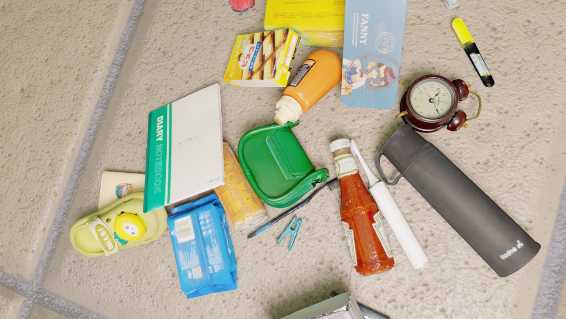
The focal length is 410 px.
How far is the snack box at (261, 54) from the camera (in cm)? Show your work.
Edge pixels: (223, 80), (300, 37)
True size across the line of sight ≈ 14.6 cm
Size in pixels = √((300 − 223)² + (80 − 37)²) = 88 px
Depth = focal length × true size / size in pixels = 410 × 14.6 / 88 = 68.0 cm
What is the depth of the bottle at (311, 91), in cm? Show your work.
Edge pixels: (333, 52), (281, 125)
True size across the line of sight ≈ 14.1 cm
Size in pixels = √((333 − 281)² + (125 − 52)²) = 90 px
Depth = focal length × true size / size in pixels = 410 × 14.1 / 90 = 64.2 cm
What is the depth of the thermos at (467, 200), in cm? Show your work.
Edge pixels: (384, 142), (529, 262)
True size across the line of sight ≈ 27.4 cm
Size in pixels = √((529 − 384)² + (262 − 142)²) = 188 px
Depth = focal length × true size / size in pixels = 410 × 27.4 / 188 = 59.8 cm
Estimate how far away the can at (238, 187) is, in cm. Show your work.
Edge pixels: (223, 142), (265, 218)
True size across the line of sight ≈ 14.3 cm
Size in pixels = √((265 − 223)² + (218 − 142)²) = 87 px
Depth = focal length × true size / size in pixels = 410 × 14.3 / 87 = 67.4 cm
